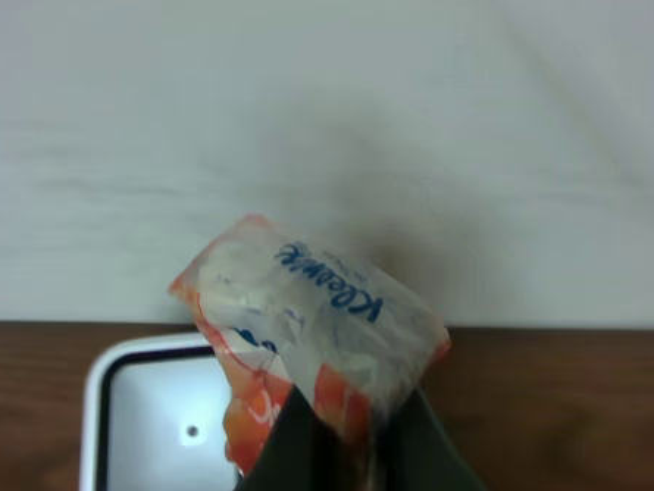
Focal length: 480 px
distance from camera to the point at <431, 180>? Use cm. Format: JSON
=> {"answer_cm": 32}
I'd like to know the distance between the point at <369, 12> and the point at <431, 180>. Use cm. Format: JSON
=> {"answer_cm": 12}
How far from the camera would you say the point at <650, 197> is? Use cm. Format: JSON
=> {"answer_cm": 32}
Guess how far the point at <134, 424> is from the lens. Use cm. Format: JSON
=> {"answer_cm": 24}
